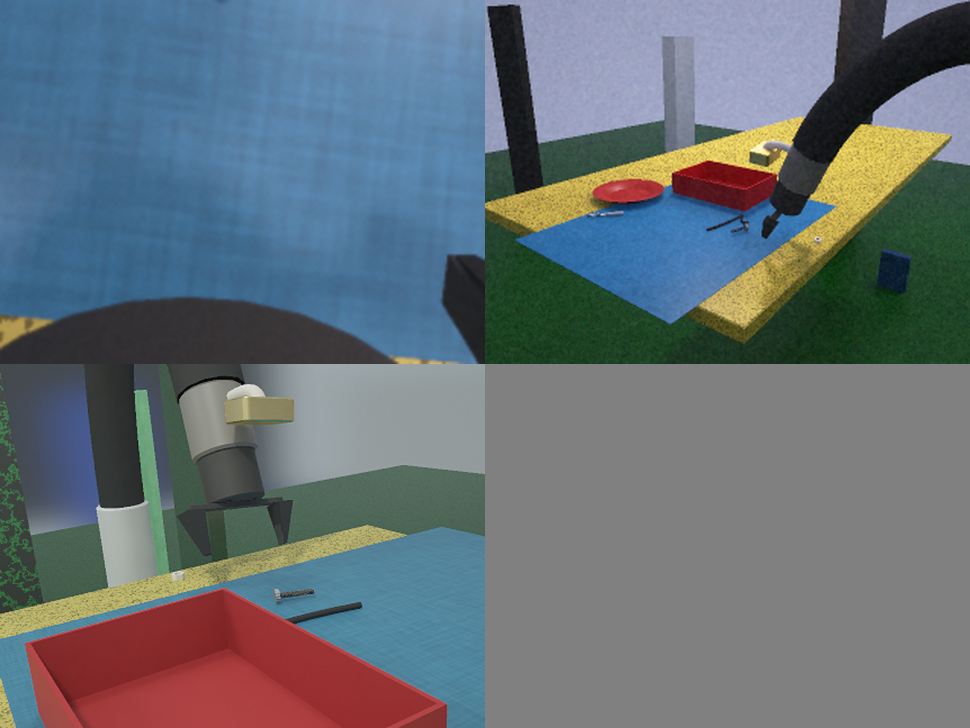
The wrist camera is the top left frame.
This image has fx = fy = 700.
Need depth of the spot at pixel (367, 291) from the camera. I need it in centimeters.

Roughly 17 centimeters from the viewpoint.

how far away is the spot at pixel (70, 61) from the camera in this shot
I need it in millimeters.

It's 159 millimeters away.

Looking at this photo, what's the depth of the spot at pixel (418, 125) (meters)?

0.18 meters or so.

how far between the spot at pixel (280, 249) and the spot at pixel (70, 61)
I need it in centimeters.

Roughly 7 centimeters in a straight line.

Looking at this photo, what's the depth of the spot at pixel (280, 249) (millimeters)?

The depth is 170 millimeters.

